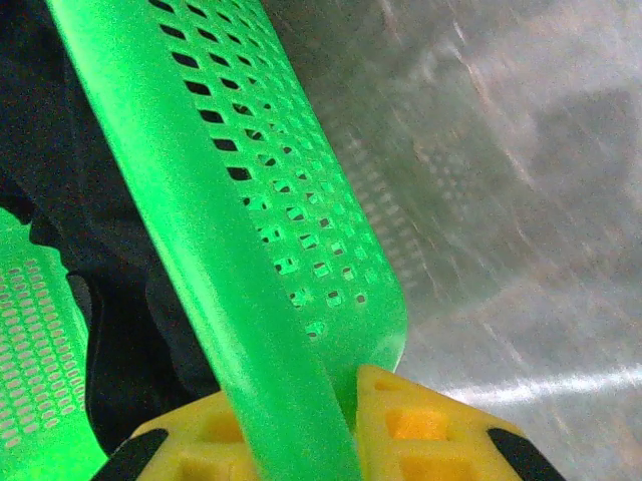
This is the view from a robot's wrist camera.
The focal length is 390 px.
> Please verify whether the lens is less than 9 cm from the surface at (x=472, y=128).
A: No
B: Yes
A
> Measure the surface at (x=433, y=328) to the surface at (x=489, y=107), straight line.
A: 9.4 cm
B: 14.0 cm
A
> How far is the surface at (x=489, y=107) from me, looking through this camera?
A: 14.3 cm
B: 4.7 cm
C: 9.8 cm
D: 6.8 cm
A
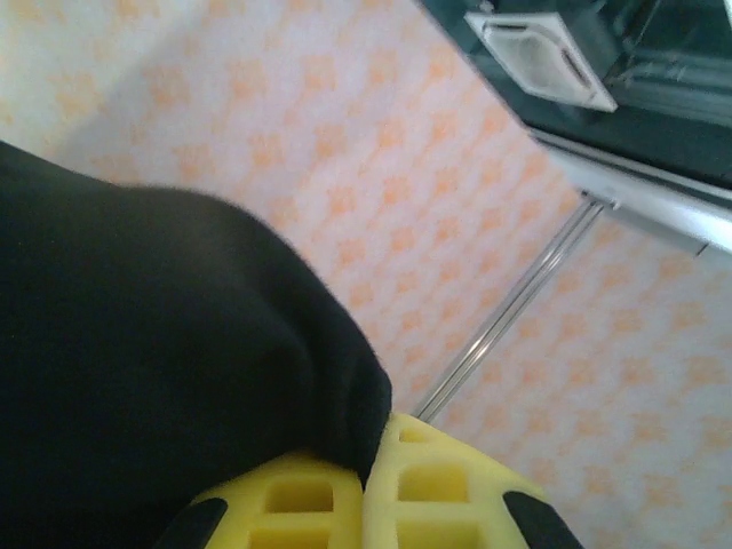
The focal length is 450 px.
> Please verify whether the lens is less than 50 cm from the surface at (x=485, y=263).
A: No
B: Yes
A
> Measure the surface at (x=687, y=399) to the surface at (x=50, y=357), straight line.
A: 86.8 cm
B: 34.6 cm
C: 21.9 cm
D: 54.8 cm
A
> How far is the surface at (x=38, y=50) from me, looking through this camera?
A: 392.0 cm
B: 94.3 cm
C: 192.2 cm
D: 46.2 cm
D
